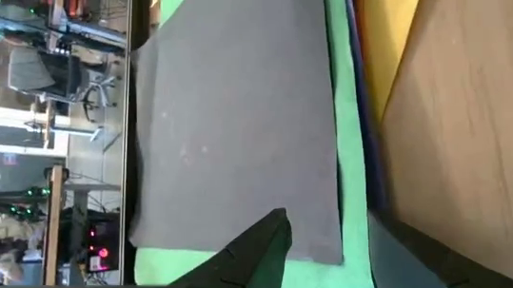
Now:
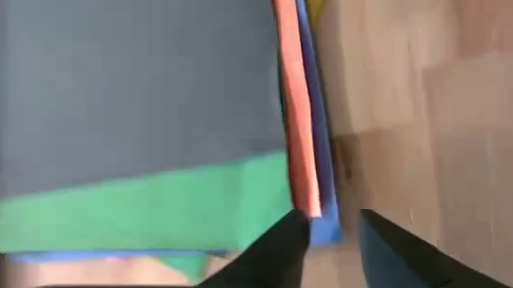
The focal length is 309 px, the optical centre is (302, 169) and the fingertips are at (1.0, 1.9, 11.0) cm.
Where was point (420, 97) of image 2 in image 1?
[511, 205]
